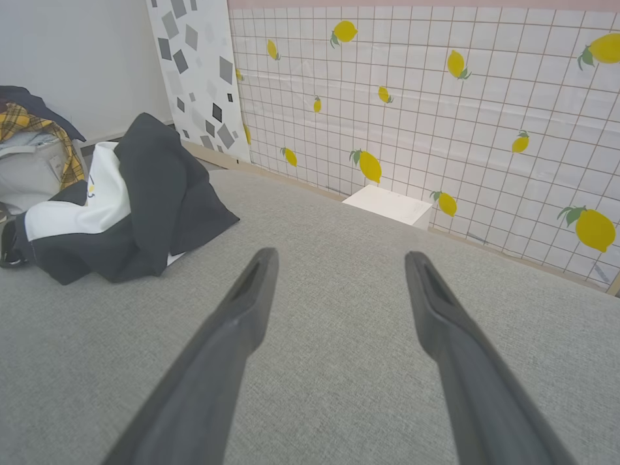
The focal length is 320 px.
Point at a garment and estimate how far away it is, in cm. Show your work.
Position in the image: (139, 215)
Edges: (42, 269), (198, 162)
Size in pixels = √((198 - 42)² + (269 - 162)²) = 189 px
Physical size ≈ 18.3 cm
Depth = focal length · physical size / size in pixels = 320 · 18.3 / 189 = 31.0 cm
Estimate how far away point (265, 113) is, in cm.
111.2
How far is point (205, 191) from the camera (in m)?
0.363
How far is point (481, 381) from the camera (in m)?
0.065
